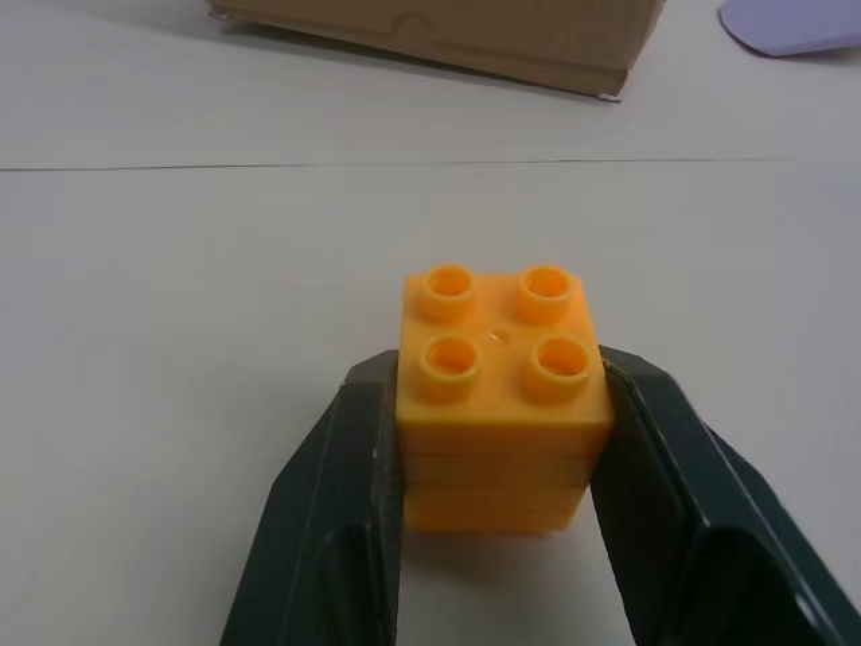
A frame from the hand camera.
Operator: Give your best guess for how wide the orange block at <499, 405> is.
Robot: 30 millimetres
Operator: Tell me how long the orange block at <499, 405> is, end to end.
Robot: 43 millimetres
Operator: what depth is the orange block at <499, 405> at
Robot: 74 millimetres
